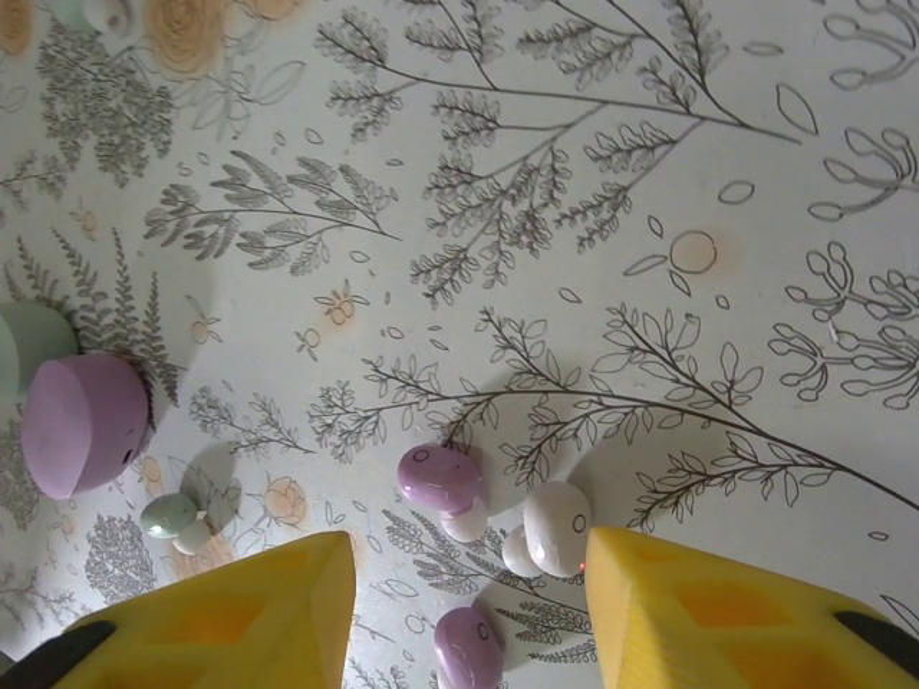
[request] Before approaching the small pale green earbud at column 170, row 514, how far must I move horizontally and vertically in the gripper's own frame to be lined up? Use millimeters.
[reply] 106 millimeters to the left; 68 millimeters down
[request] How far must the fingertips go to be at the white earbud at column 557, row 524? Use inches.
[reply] 1.5 inches
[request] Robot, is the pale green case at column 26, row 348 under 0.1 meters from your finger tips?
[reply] No
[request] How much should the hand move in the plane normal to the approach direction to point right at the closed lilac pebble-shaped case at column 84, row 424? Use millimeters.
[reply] 132 millimeters to the left; 35 millimeters down
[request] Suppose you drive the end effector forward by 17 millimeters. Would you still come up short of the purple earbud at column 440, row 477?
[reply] Yes
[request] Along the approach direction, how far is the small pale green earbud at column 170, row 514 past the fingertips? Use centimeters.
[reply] 8.6 centimeters
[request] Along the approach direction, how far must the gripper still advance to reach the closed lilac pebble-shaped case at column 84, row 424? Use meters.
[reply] 0.094 meters
